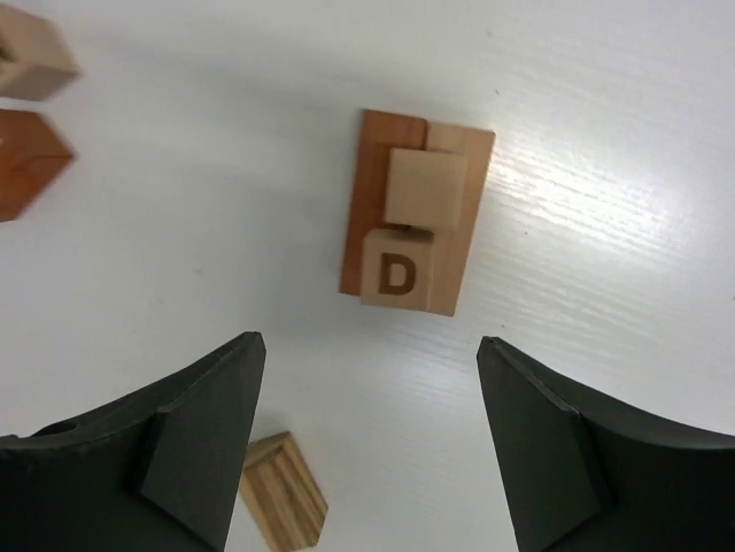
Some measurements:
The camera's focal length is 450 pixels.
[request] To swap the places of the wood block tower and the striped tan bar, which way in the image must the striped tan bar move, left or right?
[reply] right
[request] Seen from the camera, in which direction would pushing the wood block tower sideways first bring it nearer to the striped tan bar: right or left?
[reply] left
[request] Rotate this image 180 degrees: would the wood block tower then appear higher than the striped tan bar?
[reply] no
